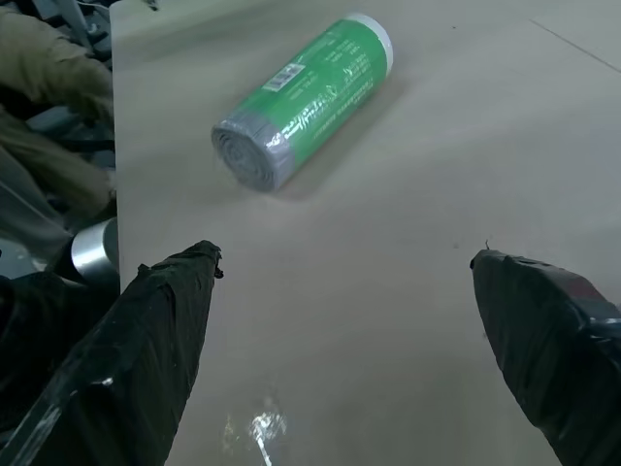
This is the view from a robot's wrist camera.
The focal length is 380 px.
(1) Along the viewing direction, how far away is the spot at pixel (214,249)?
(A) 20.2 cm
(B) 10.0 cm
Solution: B
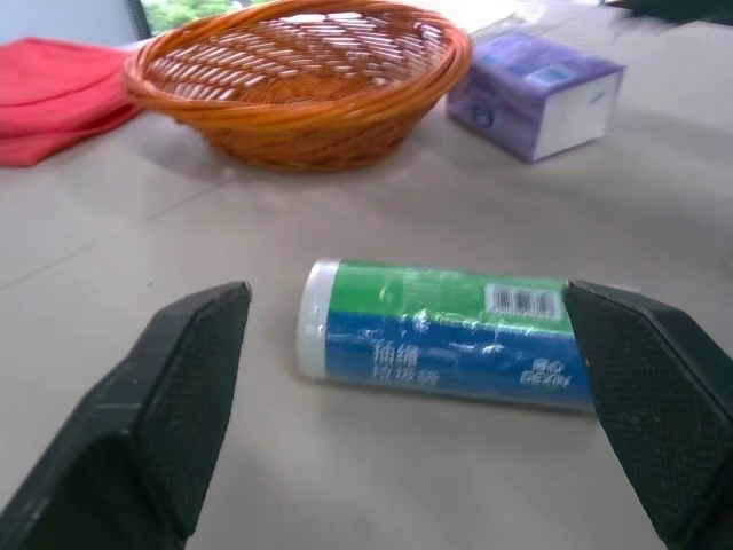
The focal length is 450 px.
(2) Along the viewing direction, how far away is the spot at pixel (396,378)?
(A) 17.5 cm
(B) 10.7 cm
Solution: A
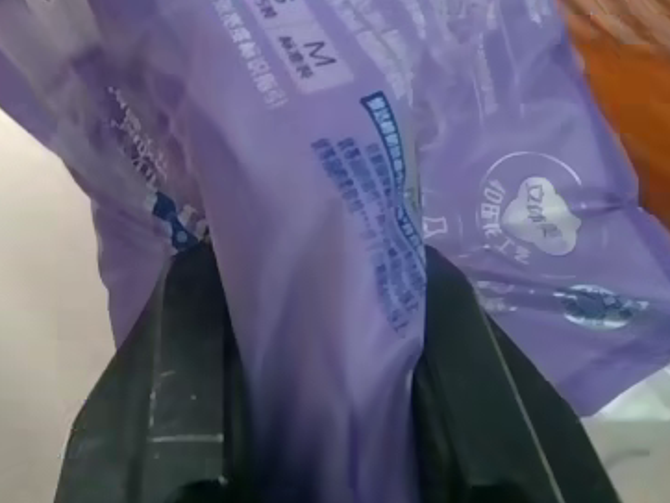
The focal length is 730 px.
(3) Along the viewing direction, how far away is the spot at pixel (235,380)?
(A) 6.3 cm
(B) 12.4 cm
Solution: A
